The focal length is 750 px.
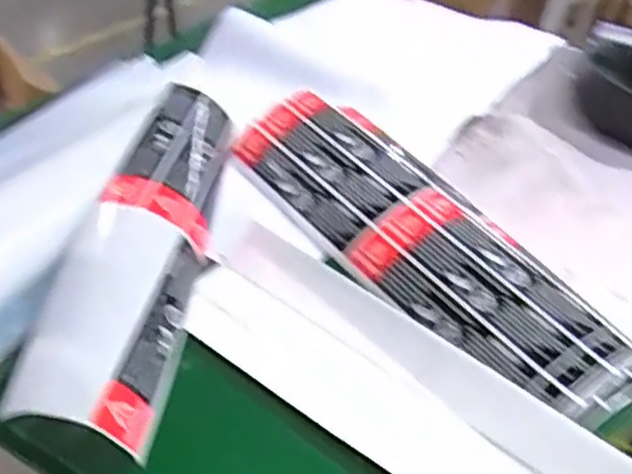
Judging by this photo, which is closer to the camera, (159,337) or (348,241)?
(159,337)

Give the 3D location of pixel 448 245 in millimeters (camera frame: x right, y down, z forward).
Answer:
(70, 5, 399)

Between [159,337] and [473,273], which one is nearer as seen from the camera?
[159,337]

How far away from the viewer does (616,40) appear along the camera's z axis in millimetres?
661

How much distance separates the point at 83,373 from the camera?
0.29 m

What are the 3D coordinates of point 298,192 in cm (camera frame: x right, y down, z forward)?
(-1.0, -2.6, 44.5)

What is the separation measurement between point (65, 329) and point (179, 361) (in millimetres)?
54

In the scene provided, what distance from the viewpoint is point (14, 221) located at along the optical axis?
366mm

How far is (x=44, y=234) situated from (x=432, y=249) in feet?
0.66

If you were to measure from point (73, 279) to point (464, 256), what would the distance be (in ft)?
0.64

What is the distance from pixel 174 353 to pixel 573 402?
0.18 meters

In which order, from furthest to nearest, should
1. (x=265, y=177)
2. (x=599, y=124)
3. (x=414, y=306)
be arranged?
(x=599, y=124)
(x=265, y=177)
(x=414, y=306)

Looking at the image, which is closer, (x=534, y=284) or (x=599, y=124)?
(x=534, y=284)

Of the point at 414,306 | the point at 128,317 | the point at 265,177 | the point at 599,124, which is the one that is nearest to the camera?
the point at 128,317

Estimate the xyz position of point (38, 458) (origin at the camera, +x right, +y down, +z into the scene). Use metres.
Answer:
(-0.116, 0.093, 0.308)

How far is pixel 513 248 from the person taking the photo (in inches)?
15.92

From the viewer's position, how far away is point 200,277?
38.3 centimetres

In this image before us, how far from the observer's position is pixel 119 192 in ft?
1.26

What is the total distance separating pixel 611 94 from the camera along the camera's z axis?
1.823 ft

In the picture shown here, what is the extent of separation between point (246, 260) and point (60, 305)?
0.11m

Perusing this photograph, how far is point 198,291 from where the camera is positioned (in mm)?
374

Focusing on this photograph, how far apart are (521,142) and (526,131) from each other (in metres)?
0.02

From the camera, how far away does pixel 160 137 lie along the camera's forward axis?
1.372ft
